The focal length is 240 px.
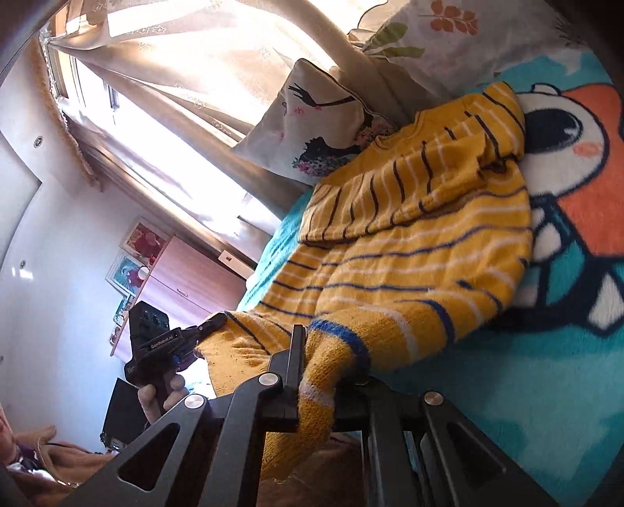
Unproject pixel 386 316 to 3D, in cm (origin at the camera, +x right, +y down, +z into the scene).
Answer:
(3.3, 2.1, 9.8)

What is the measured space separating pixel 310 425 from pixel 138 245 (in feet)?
8.22

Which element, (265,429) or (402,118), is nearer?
(265,429)

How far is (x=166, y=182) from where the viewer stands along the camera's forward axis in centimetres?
113.3

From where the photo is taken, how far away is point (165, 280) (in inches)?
66.79

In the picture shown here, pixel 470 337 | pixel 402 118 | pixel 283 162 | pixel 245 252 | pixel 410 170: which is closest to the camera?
pixel 470 337

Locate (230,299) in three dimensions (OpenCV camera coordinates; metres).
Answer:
(-0.665, 0.270, 1.952)

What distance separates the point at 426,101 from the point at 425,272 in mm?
419

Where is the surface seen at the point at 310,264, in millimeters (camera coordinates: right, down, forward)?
(2, -6, 361)

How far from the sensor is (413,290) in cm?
18.8

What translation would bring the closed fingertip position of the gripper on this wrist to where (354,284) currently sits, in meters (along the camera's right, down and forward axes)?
(0.046, -0.020, 0.116)

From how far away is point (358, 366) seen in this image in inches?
3.44

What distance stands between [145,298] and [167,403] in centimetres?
177.0

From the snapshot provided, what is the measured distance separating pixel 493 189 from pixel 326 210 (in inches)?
10.37

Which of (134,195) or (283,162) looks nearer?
(283,162)

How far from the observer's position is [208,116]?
2.063 feet

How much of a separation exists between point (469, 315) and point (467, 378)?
49 mm

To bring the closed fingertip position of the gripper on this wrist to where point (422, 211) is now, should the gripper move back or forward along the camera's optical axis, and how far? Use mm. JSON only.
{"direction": "forward", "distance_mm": 94}

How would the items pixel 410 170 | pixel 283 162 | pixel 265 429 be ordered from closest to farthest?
pixel 265 429 → pixel 410 170 → pixel 283 162

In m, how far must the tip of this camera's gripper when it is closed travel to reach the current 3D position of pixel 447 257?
0.13

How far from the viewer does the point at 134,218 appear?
194.7cm

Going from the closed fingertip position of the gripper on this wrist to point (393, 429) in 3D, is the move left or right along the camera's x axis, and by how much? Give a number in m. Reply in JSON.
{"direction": "right", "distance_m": 0.023}

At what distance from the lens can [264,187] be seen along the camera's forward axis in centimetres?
79.6

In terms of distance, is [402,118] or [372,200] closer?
[372,200]

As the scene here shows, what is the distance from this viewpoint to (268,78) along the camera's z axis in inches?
19.18

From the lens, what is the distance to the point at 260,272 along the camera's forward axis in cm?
65.6

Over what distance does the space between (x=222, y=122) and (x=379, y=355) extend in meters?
0.81
